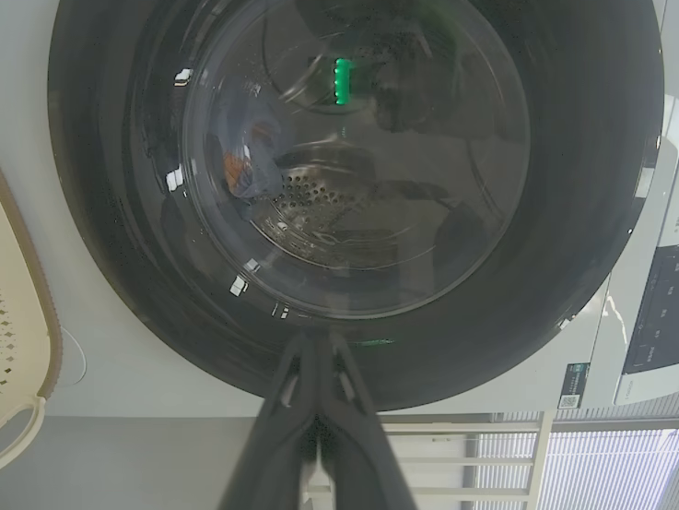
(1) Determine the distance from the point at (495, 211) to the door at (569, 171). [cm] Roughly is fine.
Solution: Around 7 centimetres.
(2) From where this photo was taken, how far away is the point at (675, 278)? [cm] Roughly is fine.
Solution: Around 44 centimetres.
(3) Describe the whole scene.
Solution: A gripper is in front of the large round door of a white washing machine or dryer, which appears turned sideways in the view. Through the dark glass, a perforated metal drum and some bluish and orange fabric can be seen. A cream-coloured plastic basket is at the left edge, and a pale rail and window blinds are at the lower right.
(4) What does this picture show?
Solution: It shows a robot gripper facing the round glass door of a front-loading laundry machine.
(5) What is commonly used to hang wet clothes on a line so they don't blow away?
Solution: Clothes pegs
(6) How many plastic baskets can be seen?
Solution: There is one plastic basket.
